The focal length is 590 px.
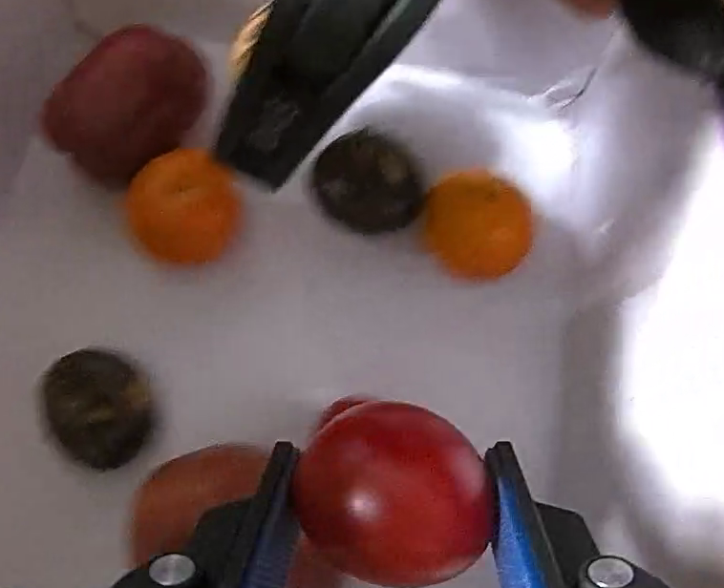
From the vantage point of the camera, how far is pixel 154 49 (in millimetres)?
189

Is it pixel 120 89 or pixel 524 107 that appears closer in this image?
pixel 120 89

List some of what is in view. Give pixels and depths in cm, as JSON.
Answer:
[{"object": "smooth red fruit", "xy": [391, 493], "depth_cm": 9.5}]

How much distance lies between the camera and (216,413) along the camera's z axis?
18.9 cm

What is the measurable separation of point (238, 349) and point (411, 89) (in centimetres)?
12.7

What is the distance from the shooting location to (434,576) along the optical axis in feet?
0.319

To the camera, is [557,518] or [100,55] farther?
[100,55]

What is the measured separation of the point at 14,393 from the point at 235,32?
0.176m

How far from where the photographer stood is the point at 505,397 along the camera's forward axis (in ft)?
0.631

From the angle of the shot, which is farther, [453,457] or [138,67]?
[138,67]

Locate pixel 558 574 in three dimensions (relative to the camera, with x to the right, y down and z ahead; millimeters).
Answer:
(28, 40, 74)

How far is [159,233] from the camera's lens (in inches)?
7.66

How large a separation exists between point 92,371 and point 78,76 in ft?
0.344

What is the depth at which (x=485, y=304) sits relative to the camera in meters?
0.204

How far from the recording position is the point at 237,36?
241 mm

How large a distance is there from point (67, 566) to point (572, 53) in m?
0.273

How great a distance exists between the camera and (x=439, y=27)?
226 millimetres

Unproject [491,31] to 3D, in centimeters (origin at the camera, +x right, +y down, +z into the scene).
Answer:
(5.2, -11.0, 22.2)
